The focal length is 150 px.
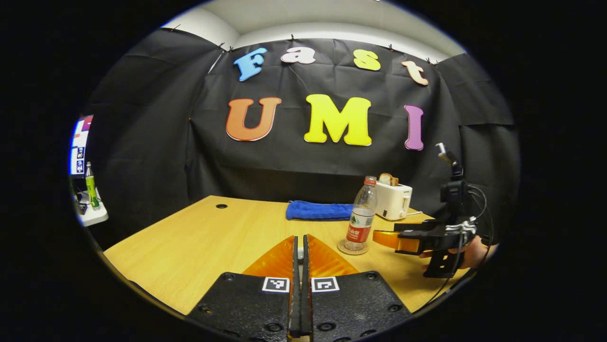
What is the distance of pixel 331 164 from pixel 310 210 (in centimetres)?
25.7

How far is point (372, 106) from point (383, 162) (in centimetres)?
34.0

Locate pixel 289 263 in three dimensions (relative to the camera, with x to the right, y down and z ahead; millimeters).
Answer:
(-9, 75, 94)

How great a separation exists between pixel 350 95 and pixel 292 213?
69.8 cm

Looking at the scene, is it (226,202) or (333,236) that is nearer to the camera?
(333,236)

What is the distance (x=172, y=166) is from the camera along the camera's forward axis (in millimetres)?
587

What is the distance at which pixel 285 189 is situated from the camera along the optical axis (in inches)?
27.37

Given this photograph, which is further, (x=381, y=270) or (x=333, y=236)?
(x=333, y=236)

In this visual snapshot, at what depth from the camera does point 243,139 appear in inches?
27.51

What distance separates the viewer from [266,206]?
2.076 ft

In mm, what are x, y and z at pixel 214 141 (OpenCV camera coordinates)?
(-460, -197, 693)

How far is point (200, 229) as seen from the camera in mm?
348

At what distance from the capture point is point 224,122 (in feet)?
2.320

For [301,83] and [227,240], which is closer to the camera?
[227,240]

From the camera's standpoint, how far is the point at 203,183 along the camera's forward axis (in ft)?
2.380

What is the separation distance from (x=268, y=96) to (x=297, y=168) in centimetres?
47.4

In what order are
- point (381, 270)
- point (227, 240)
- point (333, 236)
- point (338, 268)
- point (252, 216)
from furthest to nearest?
point (252, 216) → point (333, 236) → point (227, 240) → point (381, 270) → point (338, 268)

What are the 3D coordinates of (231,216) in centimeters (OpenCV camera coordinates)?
(-25.1, 17.2, 48.6)

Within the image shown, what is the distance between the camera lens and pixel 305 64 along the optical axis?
0.673 m

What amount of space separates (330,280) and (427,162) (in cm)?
95.6

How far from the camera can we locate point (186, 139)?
666mm

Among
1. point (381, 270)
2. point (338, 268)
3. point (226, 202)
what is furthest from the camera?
point (226, 202)

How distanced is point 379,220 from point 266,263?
555mm
